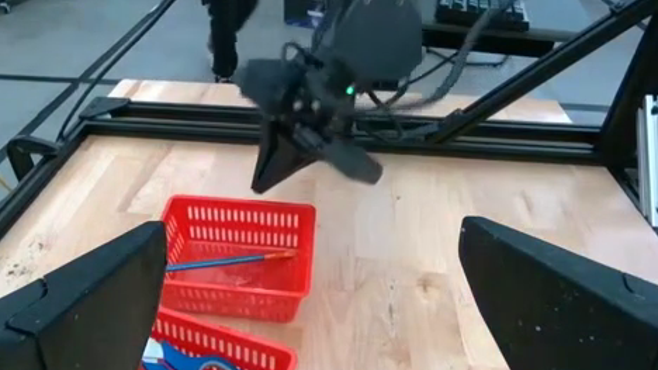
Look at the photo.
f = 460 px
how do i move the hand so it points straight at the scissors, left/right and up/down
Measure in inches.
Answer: Move the gripper 3.3 inches to the left and 8.6 inches down.
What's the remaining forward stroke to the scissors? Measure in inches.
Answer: Looks like 6.9 inches.
